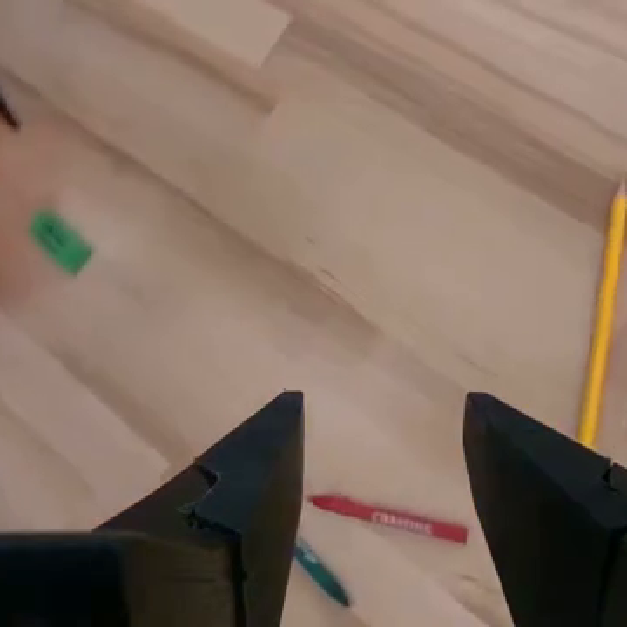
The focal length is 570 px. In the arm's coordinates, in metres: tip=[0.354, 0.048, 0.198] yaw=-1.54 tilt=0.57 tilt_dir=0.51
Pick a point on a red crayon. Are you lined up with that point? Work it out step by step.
Red crayon: at (391, 519)
Going straight down, the gripper lands at: (466, 401)
Gap right in the image: about -0.041 m
Gap up in the image: about -0.064 m
Image right, in the arm's axes = (cos(yaw), sin(yaw)) = (cos(-1.54), sin(-1.54)) = (0.031, -1.000)
Image up, in the arm's axes = (-sin(yaw), cos(yaw)) = (1.000, 0.031)
Move = gap right * image right + gap up * image up = -0.041 * (0.031, -1.000) + (-0.064) * (1.000, 0.031) = (-0.065, 0.039) m
Target = tip + move = (0.354, 0.048) + (-0.065, 0.039) = (0.289, 0.087) m
Length of the move = sqrt((-0.065)^2 + 0.039^2) = 0.076 m
Lined up (within 0.02 m)? 0.076 >= 0.02, so no
